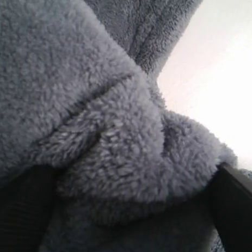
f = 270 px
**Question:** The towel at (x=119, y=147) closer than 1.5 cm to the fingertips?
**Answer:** Nope.

